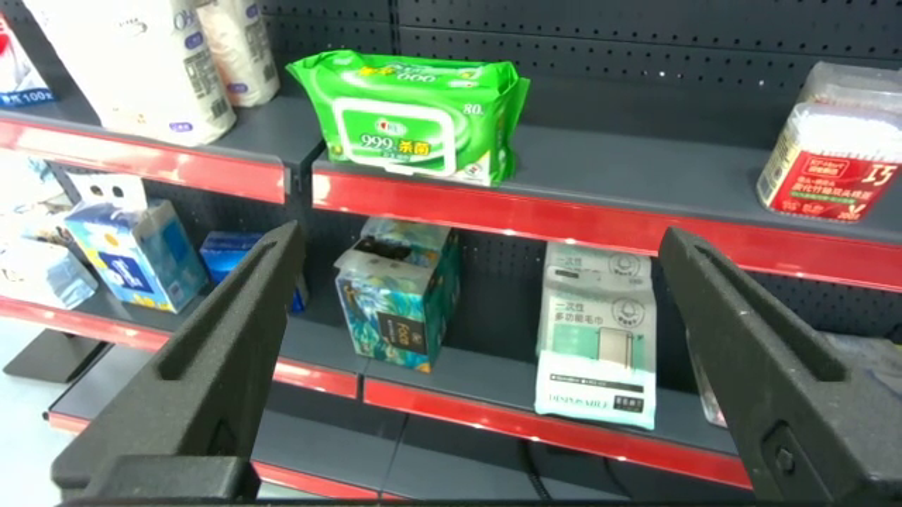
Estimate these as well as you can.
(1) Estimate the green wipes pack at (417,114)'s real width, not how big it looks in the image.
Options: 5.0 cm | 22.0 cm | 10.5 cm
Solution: 10.5 cm
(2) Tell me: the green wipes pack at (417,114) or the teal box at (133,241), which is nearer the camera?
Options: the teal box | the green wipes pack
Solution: the green wipes pack
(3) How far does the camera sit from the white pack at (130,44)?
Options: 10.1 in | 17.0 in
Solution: 17.0 in
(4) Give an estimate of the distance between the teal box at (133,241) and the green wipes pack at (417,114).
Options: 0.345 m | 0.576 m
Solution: 0.576 m
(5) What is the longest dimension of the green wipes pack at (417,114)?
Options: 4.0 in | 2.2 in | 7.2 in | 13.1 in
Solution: 7.2 in
